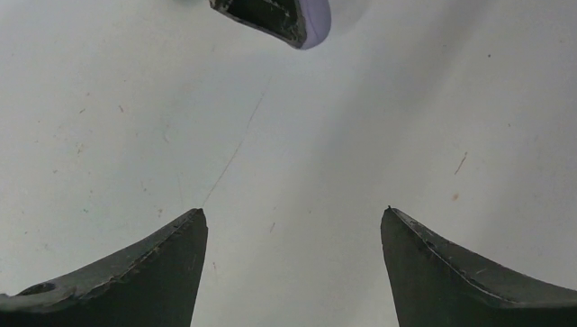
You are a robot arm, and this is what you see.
The surface at (x=69, y=149) is at a depth of 372 mm.
In the comparison between the surface at (x=121, y=284) and the surface at (x=538, y=149), the closer to the camera is the surface at (x=121, y=284).
The camera is separated from the surface at (x=320, y=220) by 363 mm.
In this image, the depth of the surface at (x=30, y=33) is roughly 394 mm.
Between the surface at (x=42, y=90) and the surface at (x=154, y=296), the one closer to the camera is the surface at (x=154, y=296).
Measured in 3D, the distance from the surface at (x=30, y=33) to the surface at (x=69, y=149) is 130 mm.
